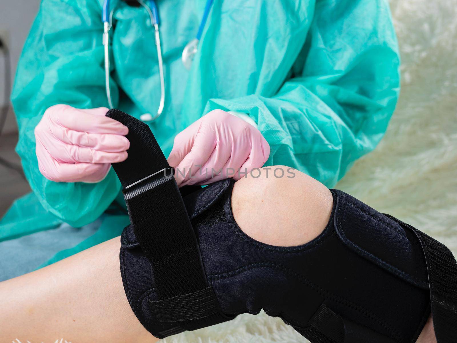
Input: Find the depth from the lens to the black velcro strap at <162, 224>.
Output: Its depth is about 44.8 cm.
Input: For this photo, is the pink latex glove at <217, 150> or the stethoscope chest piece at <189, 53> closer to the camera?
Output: The pink latex glove is nearer the lens.
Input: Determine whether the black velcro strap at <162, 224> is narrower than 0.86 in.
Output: No
